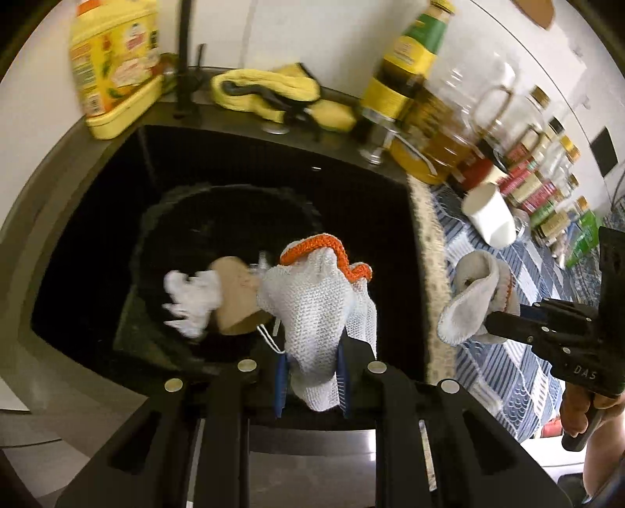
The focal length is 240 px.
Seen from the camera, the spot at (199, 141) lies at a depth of 11in.
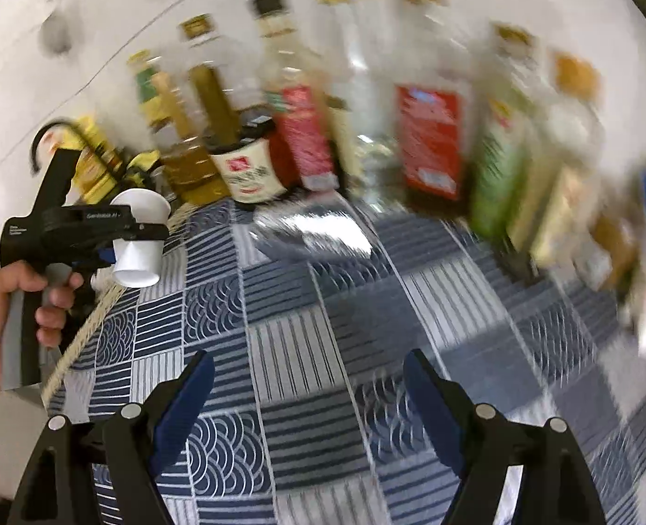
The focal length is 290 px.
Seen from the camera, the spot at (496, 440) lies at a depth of 2in.
